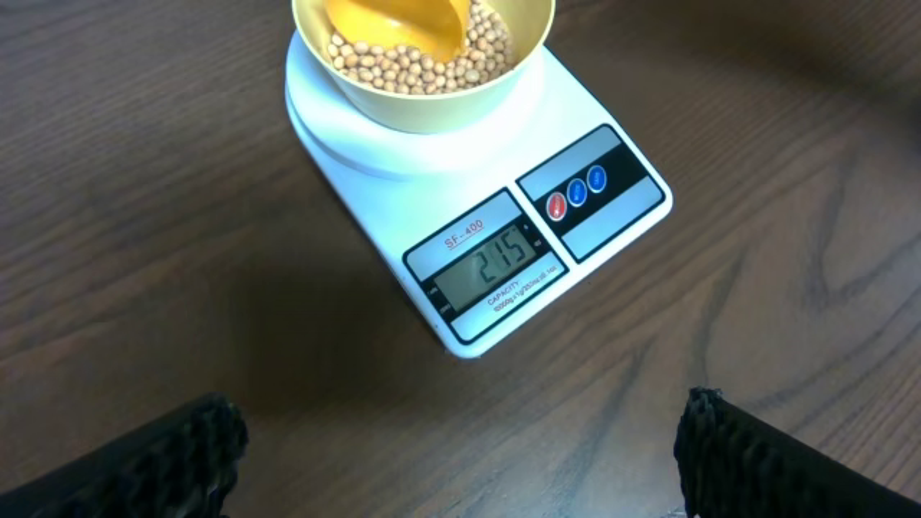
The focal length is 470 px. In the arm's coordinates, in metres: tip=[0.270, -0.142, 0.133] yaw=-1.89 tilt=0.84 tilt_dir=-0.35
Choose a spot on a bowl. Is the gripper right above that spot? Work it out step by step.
Bowl: at (442, 112)
Spot straight below the gripper: (449, 438)
Gap right in the image ≈ -0.007 m
Gap up in the image ≈ 0.133 m
Image right, in the arm's axes = (cos(yaw), sin(yaw)) = (cos(-1.89), sin(-1.89)) = (-0.314, -0.949)
Image up, in the arm's axes = (-sin(yaw), cos(yaw)) = (0.949, -0.314)
Move = gap right * image right + gap up * image up = -0.007 * (-0.314, -0.949) + 0.133 * (0.949, -0.314) = (0.128, -0.035) m
New position = tip + move = (0.270, -0.142) + (0.128, -0.035) = (0.398, -0.177) m
Distance to move = sqrt(0.128^2 + (-0.035)^2) = 0.133 m
Lined up (within 0.02 m)? 0.133 >= 0.02, so no
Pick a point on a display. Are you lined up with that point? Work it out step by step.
Display: at (504, 253)
Spot straight below the gripper: (449, 438)
Gap right in the image ≈ 0.026 m
Gap up in the image ≈ 0.088 m
Image right, in the arm's axes = (cos(yaw), sin(yaw)) = (cos(-1.89), sin(-1.89)) = (-0.314, -0.949)
Image up, in the arm's axes = (-sin(yaw), cos(yaw)) = (0.949, -0.314)
Move = gap right * image right + gap up * image up = 0.026 * (-0.314, -0.949) + 0.088 * (0.949, -0.314) = (0.075, -0.052) m
New position = tip + move = (0.270, -0.142) + (0.075, -0.052) = (0.345, -0.194) m
Distance to move = sqrt(0.075^2 + (-0.052)^2) = 0.091 m
Lined up (within 0.02 m)? 0.091 >= 0.02, so no
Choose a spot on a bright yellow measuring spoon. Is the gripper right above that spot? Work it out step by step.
Bright yellow measuring spoon: at (423, 23)
Spot straight below the gripper: (449, 438)
Gap right in the image ≈ -0.019 m
Gap up in the image ≈ 0.194 m
Image right, in the arm's axes = (cos(yaw), sin(yaw)) = (cos(-1.89), sin(-1.89)) = (-0.314, -0.949)
Image up, in the arm's axes = (-sin(yaw), cos(yaw)) = (0.949, -0.314)
Move = gap right * image right + gap up * image up = -0.019 * (-0.314, -0.949) + 0.194 * (0.949, -0.314) = (0.190, -0.043) m
New position = tip + move = (0.270, -0.142) + (0.190, -0.043) = (0.460, -0.185) m
Distance to move = sqrt(0.190^2 + (-0.043)^2) = 0.195 m
Lined up (within 0.02 m)? 0.195 >= 0.02, so no
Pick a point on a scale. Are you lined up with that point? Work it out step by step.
Scale: at (497, 206)
Spot straight below the gripper: (449, 438)
Gap right in the image ≈ 0.021 m
Gap up in the image ≈ 0.113 m
Image right, in the arm's axes = (cos(yaw), sin(yaw)) = (cos(-1.89), sin(-1.89)) = (-0.314, -0.949)
Image up, in the arm's axes = (-sin(yaw), cos(yaw)) = (0.949, -0.314)
Move = gap right * image right + gap up * image up = 0.021 * (-0.314, -0.949) + 0.113 * (0.949, -0.314) = (0.101, -0.055) m
New position = tip + move = (0.270, -0.142) + (0.101, -0.055) = (0.371, -0.197) m
Distance to move = sqrt(0.101^2 + (-0.055)^2) = 0.115 m
Lined up (within 0.02 m)? 0.115 >= 0.02, so no
